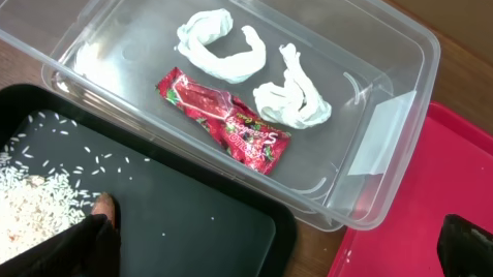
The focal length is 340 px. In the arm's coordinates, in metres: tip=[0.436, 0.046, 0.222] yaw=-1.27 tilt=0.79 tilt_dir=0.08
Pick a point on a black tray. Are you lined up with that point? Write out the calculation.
Black tray: pixel (208, 232)
Spot straight below the gripper: (220, 224)
Error right in the picture: about -0.011 m
Error up in the picture: about -0.007 m
Picture right, in the arm's axes = (cos(yaw), sin(yaw)) = (cos(-1.27), sin(-1.27)) = (0.296, -0.955)
Picture up, in the arm's axes = (-sin(yaw), cos(yaw)) = (0.955, 0.296)
Move = error right * picture right + error up * picture up = -0.011 * (0.296, -0.955) + (-0.007) * (0.955, 0.296) = (-0.010, 0.008) m
New position = tip + move = (0.436, 0.046) + (-0.010, 0.008) = (0.426, 0.054) m
Length of the move = sqrt((-0.010)^2 + 0.008^2) = 0.013 m
Lined up (within 0.02 m)? 0.013 < 0.02, so yes
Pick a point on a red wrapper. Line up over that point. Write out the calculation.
Red wrapper: pixel (251, 140)
Spot straight below the gripper: (220, 224)
Error right in the picture: about 0.024 m
Error up in the picture: about 0.076 m
Picture right, in the arm's axes = (cos(yaw), sin(yaw)) = (cos(-1.27), sin(-1.27)) = (0.296, -0.955)
Picture up, in the arm's axes = (-sin(yaw), cos(yaw)) = (0.955, 0.296)
Move = error right * picture right + error up * picture up = 0.024 * (0.296, -0.955) + 0.076 * (0.955, 0.296) = (0.080, 0.000) m
New position = tip + move = (0.436, 0.046) + (0.080, 0.000) = (0.516, 0.046) m
Length of the move = sqrt(0.080^2 + 0.000^2) = 0.080 m
Already lined up (within 0.02 m)? 0.080 >= 0.02, so no
